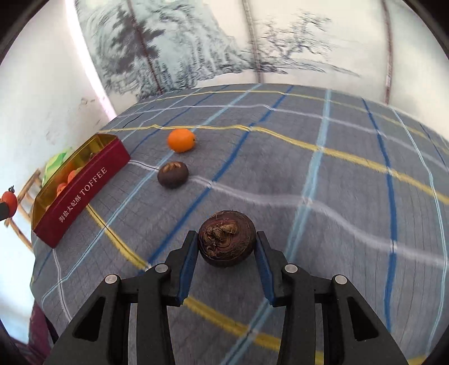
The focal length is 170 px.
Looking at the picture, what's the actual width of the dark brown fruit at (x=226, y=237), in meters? roughly 0.038 m
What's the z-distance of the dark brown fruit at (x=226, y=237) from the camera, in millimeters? roughly 109 mm
